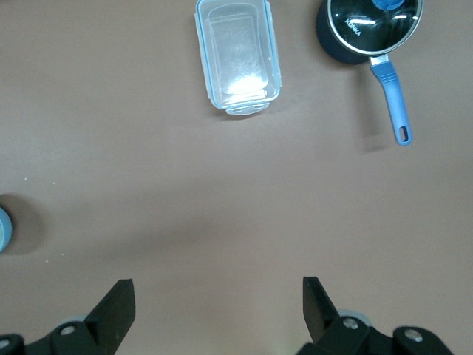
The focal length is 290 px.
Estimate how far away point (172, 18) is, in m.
0.574
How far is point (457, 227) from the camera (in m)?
0.642
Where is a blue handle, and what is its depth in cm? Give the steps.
Location: (385, 72)
Edge pixels: (381, 63), (409, 143)
Apparent size = sqrt((409 - 381)^2 + (143 - 63)^2) = 85 px
True size: about 15.7 cm
Depth = focal length * true size / apparent size = 290 * 15.7 / 85 = 53.6 cm
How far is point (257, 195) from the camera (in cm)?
62.4
